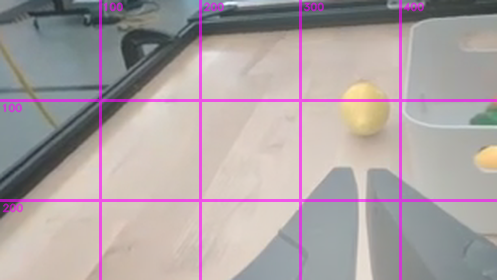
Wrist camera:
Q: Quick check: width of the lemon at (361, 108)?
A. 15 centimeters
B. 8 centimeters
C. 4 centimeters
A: C
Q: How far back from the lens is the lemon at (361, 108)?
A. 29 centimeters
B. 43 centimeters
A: B
